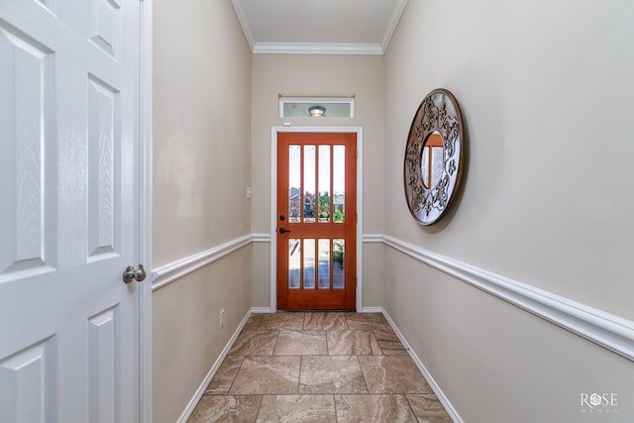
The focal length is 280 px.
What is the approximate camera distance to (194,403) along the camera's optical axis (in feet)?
5.29

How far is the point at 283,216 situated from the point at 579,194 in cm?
257

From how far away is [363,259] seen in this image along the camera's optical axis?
10.2 feet

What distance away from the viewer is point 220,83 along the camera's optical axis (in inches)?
81.7

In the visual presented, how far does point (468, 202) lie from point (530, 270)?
464mm

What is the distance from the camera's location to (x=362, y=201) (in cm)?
311

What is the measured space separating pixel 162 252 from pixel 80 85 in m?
0.73

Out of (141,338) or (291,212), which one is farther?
(291,212)

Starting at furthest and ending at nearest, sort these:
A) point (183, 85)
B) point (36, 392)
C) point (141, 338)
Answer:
point (183, 85) → point (141, 338) → point (36, 392)

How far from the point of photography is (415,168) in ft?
6.58

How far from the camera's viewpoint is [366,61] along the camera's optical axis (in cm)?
310

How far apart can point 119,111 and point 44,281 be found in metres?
0.61

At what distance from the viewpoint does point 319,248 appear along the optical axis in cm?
313

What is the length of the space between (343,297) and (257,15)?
298cm

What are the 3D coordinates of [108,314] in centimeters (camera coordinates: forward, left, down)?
(98, 73, 36)

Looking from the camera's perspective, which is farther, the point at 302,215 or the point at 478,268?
the point at 302,215

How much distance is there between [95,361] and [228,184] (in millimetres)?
1529

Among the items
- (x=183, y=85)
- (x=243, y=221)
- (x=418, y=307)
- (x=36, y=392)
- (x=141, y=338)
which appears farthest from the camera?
(x=243, y=221)

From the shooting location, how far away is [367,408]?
1613mm

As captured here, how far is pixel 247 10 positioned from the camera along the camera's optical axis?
8.33 ft

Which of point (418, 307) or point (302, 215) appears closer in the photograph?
point (418, 307)

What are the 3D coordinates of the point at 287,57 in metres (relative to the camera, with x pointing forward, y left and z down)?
(3.09, 0.32, -1.70)

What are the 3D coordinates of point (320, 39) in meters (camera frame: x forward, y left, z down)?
(2.95, -0.04, -1.82)
